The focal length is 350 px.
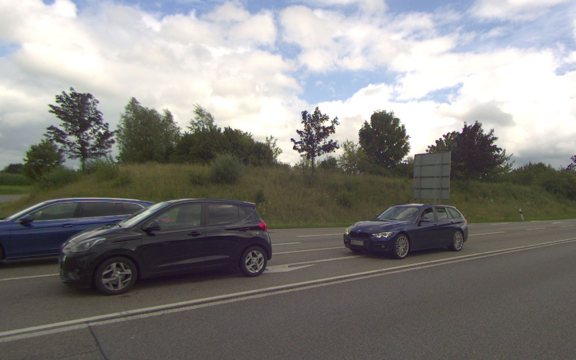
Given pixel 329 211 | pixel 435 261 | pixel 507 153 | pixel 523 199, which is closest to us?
pixel 435 261

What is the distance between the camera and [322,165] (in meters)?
38.9

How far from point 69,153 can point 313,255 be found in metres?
35.5

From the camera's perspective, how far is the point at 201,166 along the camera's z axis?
3019cm

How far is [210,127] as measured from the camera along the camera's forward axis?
37.3 metres

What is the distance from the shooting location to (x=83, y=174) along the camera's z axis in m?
31.0

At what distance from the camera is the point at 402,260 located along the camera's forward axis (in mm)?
8402

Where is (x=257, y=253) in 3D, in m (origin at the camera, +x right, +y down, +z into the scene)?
(-0.61, 1.41, 6.97)

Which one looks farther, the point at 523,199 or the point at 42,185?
the point at 523,199

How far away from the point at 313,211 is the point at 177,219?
60.6 feet

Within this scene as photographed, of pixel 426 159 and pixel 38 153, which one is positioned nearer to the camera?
pixel 426 159

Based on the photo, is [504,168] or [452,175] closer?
[452,175]

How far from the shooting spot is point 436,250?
33.8 feet

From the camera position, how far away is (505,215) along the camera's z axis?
30336 mm

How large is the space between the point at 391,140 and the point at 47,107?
35.5m

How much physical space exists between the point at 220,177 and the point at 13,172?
2569 inches

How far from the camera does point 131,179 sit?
26.2 m

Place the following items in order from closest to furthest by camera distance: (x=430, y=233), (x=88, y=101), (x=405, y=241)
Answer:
(x=405, y=241) < (x=430, y=233) < (x=88, y=101)

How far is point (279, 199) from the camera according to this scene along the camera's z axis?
84.3 ft

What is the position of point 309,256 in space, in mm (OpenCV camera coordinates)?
(554, 1886, 8949)

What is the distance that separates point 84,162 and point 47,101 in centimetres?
591

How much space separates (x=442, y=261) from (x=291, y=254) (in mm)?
3823

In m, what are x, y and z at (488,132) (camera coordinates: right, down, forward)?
(22.63, -5.20, 38.80)
